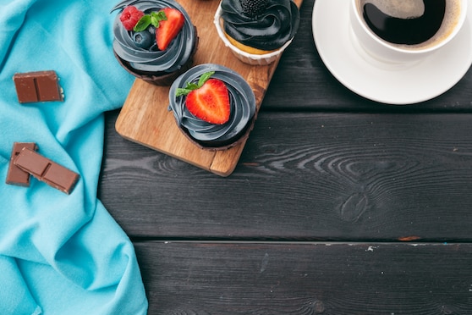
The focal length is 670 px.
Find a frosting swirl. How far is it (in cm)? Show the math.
Pixel: (236, 107)
Opposite edges: (169, 93), (251, 119)
Apparent size = √((251 − 169)² + (119 − 93)²) = 86 px
Real size ≈ 6.7 cm
Distance from the camera = focal length × real size / apparent size = 670 × 6.7 / 86 = 52.2 cm
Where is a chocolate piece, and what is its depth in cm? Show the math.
Pixel: (46, 170)
Opposite edges: (19, 155), (74, 185)
Apparent size = √((74 − 19)² + (185 − 155)²) = 63 px
Real size ≈ 5.3 cm
Distance from the camera = focal length × real size / apparent size = 670 × 5.3 / 63 = 56.4 cm
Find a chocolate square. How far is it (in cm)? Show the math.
Pixel: (37, 86)
Opposite edges: (14, 85), (61, 89)
Apparent size = √((61 − 14)² + (89 − 85)²) = 47 px
Real size ≈ 4.0 cm
Distance from the camera = focal length × real size / apparent size = 670 × 4.0 / 47 = 57.0 cm
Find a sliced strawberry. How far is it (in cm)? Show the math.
Pixel: (210, 102)
Opposite edges: (196, 89), (227, 119)
Apparent size = √((227 − 196)² + (119 − 89)²) = 43 px
Real size ≈ 3.3 cm
Distance from the camera = focal length × real size / apparent size = 670 × 3.3 / 43 = 51.4 cm
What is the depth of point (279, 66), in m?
0.584
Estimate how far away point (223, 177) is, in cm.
57.9
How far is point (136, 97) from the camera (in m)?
0.563
